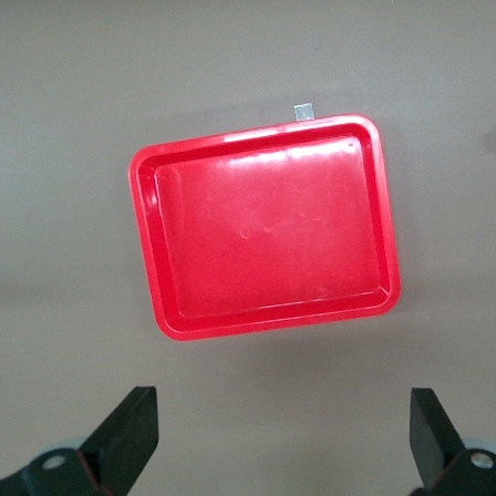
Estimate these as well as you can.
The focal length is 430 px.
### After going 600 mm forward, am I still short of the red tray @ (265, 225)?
No

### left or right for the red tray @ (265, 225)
Left

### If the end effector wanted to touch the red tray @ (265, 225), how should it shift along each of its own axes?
55 mm left, 38 mm up, 431 mm forward

